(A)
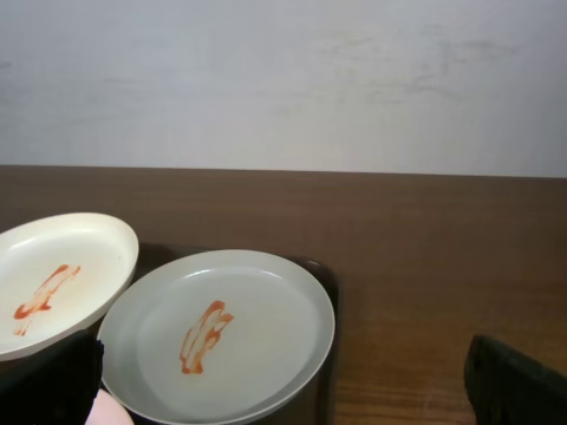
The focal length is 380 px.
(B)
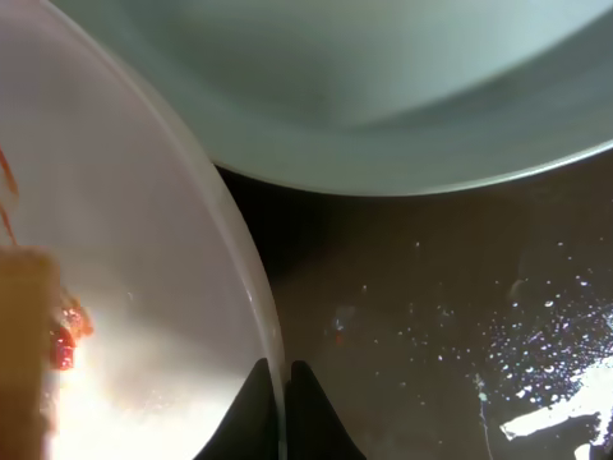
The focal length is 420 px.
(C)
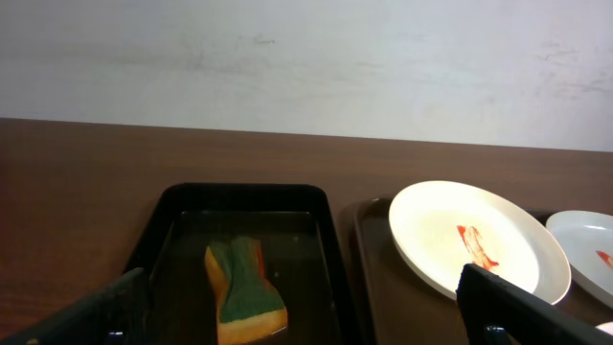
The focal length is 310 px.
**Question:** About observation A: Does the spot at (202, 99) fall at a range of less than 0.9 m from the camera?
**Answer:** Yes.

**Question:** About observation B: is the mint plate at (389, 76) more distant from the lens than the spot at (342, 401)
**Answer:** No.

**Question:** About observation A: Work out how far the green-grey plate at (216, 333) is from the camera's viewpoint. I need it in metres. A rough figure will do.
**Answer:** 0.32 m or so.

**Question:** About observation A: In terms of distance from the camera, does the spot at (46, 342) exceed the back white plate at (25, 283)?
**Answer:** No.

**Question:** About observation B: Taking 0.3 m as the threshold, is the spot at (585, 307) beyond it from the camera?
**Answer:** No.

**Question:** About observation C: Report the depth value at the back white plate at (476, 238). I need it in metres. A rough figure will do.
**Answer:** About 0.37 m from the camera.

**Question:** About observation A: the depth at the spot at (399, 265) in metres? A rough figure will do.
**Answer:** Somewhere near 0.40 m.

